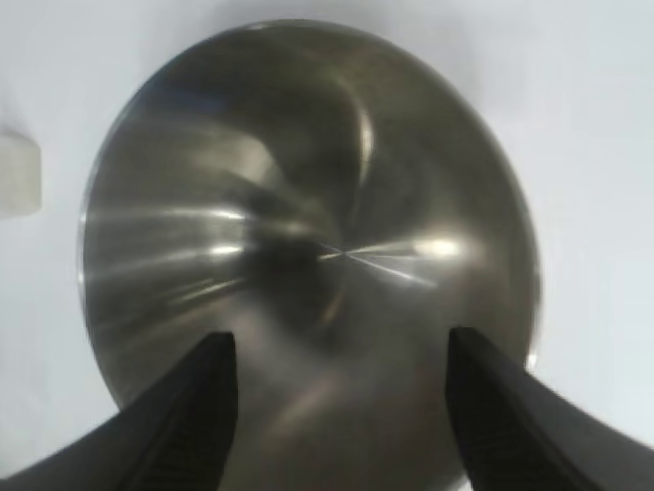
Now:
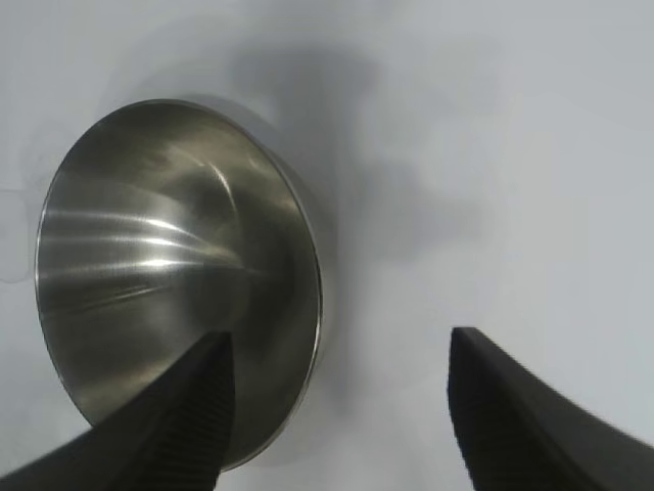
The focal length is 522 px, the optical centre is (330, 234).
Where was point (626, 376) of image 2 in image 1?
[575, 332]
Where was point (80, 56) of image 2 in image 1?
out of view
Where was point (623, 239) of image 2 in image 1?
[578, 182]
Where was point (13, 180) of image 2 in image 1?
out of view
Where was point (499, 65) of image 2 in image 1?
out of view
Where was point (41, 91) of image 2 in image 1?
out of view
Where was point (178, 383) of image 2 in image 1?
on the gripper
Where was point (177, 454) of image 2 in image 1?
on the gripper
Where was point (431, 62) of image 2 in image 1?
out of view
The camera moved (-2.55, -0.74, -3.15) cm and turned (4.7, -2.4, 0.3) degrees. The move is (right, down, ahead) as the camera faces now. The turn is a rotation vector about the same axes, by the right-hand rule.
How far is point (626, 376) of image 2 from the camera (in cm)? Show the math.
Same point in image 1: (575, 332)
Lens distortion: small
Without the rotation = (575, 332) rotated by (-4.7, 2.4, -0.3) degrees = (608, 378)
Shift in x = 608 - 626 = -18 px
Pixels from centre = 608 - 330 = 278 px
Depth = (focal length · move right - pixels from centre · move ahead) / shift = (522 · (-2.55) - 278 · (-3.15)) / (-18) = (-1331.1 - (-875.7)) / (-18) = -455.4 / (-18) = 25.3 cm
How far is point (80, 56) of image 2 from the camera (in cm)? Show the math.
Same point in image 1: out of view, so can't triangulate
Depth by eye ≈ 40.3 cm
